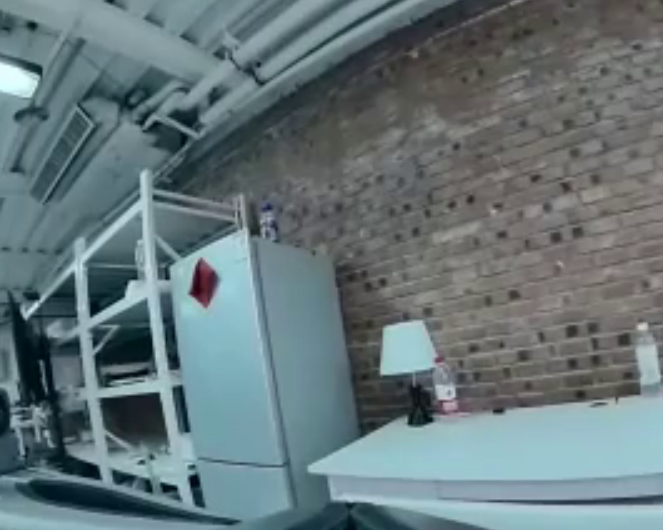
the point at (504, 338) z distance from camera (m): 1.37
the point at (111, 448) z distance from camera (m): 2.12
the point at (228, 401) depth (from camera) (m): 1.34
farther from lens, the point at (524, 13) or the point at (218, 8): point at (218, 8)
